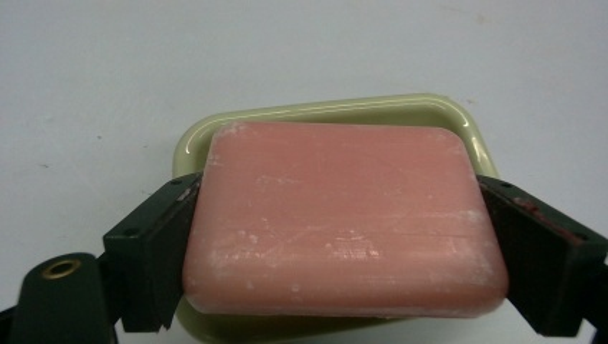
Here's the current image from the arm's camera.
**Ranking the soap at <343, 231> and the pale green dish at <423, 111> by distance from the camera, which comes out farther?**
pale green dish

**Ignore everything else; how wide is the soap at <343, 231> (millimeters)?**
50

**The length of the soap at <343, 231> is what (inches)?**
2.8

